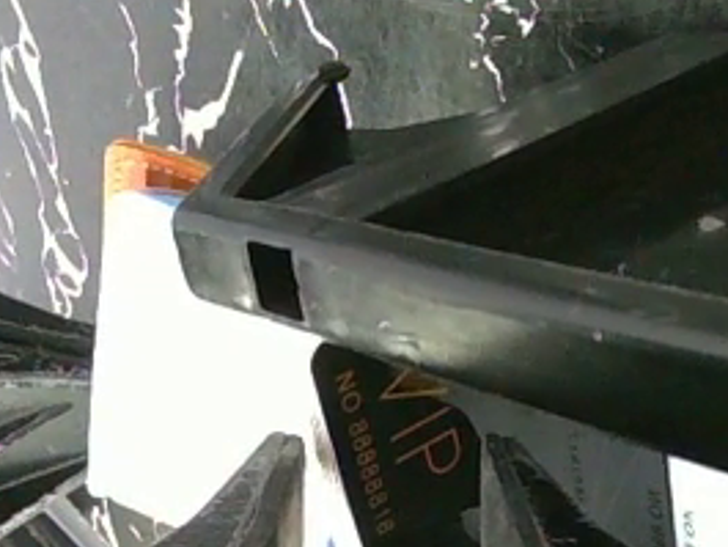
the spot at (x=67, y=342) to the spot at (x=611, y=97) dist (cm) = 18
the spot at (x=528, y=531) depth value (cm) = 10
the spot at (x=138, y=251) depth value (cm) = 23
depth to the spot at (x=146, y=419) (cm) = 24
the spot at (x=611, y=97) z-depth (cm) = 13
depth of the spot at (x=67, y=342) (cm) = 27
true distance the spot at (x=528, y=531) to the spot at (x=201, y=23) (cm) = 16
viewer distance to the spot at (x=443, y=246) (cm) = 10
